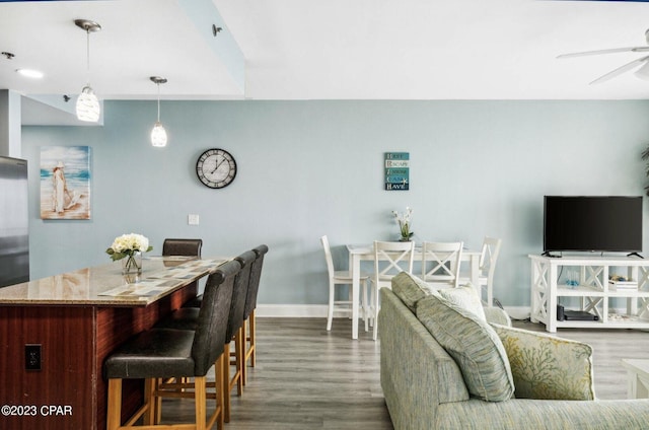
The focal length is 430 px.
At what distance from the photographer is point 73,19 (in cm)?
235

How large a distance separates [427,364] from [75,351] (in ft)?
5.04

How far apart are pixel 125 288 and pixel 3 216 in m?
2.13

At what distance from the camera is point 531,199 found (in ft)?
16.7

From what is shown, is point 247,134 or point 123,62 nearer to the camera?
point 123,62

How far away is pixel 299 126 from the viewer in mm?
5129

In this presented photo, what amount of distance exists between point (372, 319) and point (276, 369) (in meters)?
1.45

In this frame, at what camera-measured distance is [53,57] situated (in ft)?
9.63

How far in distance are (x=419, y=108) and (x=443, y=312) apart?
3808 millimetres

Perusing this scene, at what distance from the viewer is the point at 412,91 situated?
4777 millimetres

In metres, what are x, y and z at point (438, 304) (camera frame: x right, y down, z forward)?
(0.49, 0.38, 1.84)

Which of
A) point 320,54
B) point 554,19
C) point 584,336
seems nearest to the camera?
point 554,19

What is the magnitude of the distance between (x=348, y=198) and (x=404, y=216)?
0.70 metres

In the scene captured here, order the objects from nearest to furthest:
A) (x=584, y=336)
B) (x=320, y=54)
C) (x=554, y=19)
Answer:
(x=554, y=19) → (x=320, y=54) → (x=584, y=336)

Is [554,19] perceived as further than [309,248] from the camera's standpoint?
No

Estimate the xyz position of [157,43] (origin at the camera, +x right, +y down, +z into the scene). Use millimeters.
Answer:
(-1044, -1076, 2686)

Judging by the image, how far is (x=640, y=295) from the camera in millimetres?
4457

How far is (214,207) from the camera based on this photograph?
513cm

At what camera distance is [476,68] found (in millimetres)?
3990

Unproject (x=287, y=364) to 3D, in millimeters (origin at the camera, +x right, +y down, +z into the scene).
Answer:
(-301, 1218, 3494)

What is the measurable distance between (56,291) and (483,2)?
2945mm

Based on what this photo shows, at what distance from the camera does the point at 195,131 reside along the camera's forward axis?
16.8 ft
